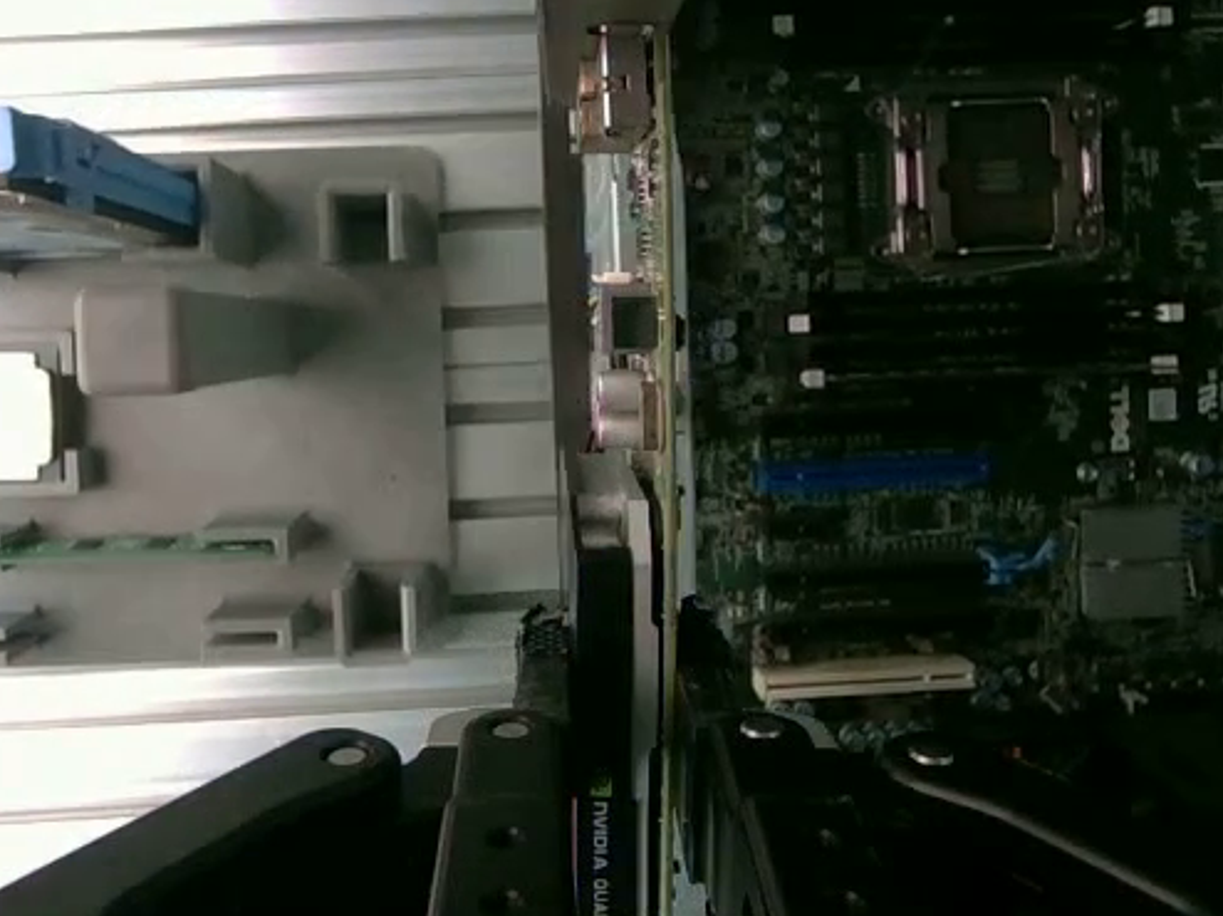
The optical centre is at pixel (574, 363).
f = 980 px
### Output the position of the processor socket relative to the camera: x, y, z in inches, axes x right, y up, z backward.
(6.7, 3.2, -15.2)

